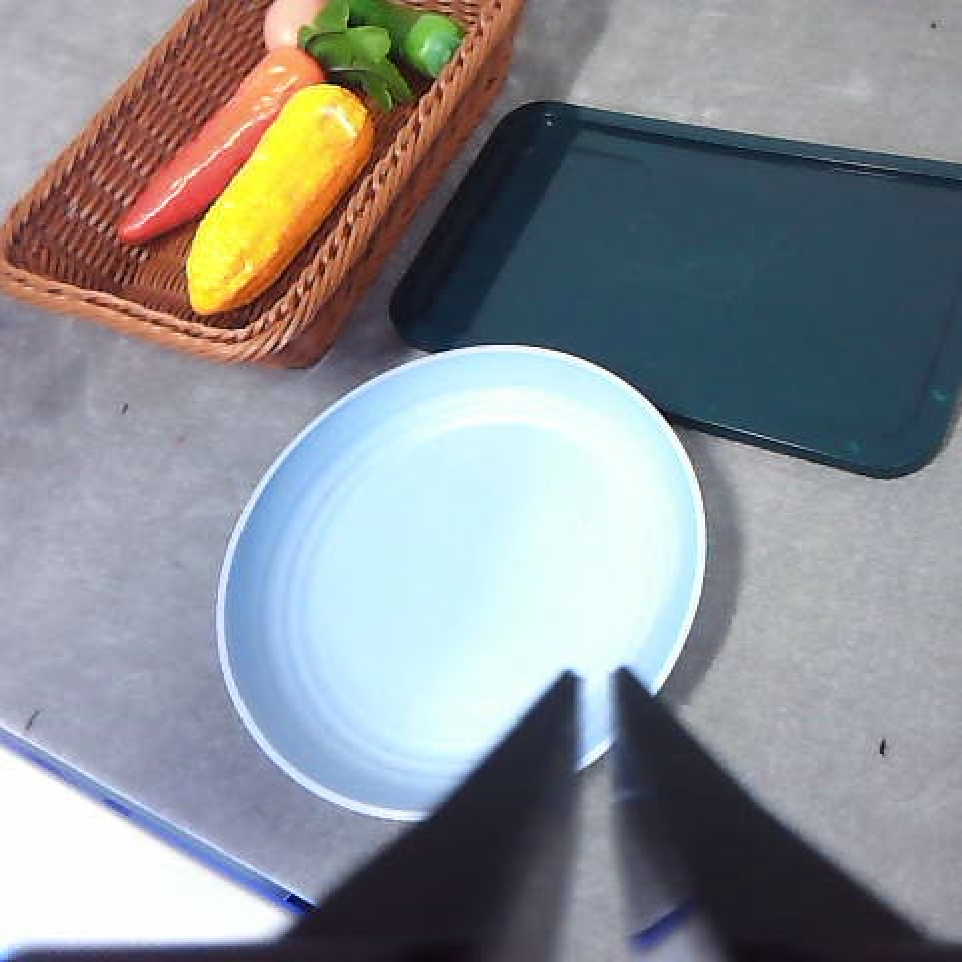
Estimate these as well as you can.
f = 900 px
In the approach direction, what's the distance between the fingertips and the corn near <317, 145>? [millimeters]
About 365mm along the axis.
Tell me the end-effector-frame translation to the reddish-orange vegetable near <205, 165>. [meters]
You'd move 0.201m to the left, 0.053m up and 0.395m forward.
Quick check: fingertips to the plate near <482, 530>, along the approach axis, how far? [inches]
9.6in from the fingertips.
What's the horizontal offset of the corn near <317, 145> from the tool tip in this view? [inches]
Probably 5.3in to the left.
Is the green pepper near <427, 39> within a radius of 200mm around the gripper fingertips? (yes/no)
No.
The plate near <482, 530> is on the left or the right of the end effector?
Left, I think.
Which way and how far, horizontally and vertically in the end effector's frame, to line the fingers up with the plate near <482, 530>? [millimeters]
In the gripper's own frame, pointing the fingers straight at the plate near <482, 530> calls for a shift of 48mm to the left and 87mm down.
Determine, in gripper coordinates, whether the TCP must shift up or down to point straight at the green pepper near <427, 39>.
To aim directly at the green pepper near <427, 39>, the end effector must shift, in its own frame, up.
